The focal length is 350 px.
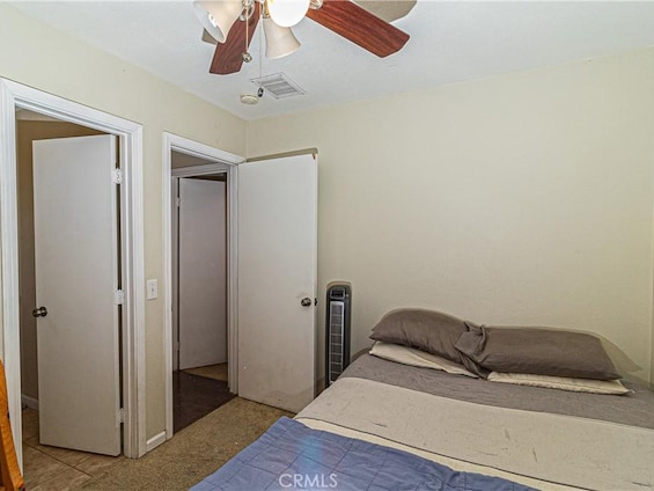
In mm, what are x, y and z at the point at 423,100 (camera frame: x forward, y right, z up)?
(2607, 705, 1072)

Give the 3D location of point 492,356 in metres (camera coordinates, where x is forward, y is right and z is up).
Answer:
(2.01, 0.93, -0.62)

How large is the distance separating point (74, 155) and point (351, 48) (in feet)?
6.19

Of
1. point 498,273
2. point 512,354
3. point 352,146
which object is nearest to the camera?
point 512,354

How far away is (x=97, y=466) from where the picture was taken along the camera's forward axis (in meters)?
2.13

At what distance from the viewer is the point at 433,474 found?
1160mm

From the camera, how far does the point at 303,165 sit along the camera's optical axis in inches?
110

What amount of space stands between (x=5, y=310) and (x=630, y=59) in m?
3.56

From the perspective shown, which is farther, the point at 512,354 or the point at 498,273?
the point at 498,273

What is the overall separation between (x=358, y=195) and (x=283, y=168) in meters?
0.66

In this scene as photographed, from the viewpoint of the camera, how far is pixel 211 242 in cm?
395

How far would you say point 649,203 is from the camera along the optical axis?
6.83 feet

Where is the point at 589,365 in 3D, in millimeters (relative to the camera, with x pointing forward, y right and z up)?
(1862, 1358, -620)

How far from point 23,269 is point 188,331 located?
1.60 metres

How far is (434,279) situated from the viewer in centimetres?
259

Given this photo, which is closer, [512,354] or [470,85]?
[512,354]

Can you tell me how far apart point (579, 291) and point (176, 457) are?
2.76 m

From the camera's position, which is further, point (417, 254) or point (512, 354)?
point (417, 254)

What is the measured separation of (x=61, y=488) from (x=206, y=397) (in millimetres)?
1283

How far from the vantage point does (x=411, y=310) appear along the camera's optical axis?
252 cm

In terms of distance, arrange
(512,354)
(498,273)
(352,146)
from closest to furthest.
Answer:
(512,354) → (498,273) → (352,146)

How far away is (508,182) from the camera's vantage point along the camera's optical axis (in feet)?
7.81

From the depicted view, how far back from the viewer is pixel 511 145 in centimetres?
237
